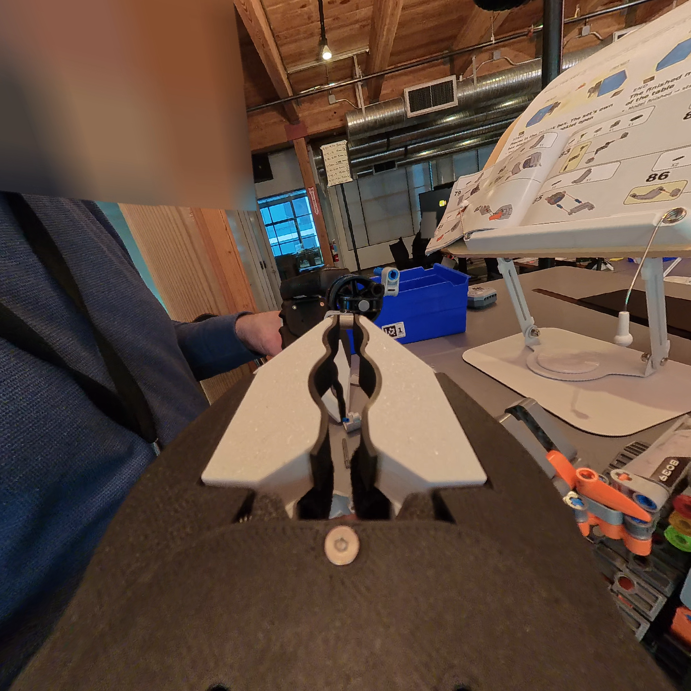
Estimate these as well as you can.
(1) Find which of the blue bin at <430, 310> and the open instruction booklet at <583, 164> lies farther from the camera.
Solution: The blue bin.
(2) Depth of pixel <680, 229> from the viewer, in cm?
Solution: Around 20.0 cm.
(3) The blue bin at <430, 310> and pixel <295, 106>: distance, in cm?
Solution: Around 519.2 cm.
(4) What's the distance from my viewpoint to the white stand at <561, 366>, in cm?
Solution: Around 34.9 cm.
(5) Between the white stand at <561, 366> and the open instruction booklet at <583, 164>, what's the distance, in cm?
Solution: Around 21.5 cm.
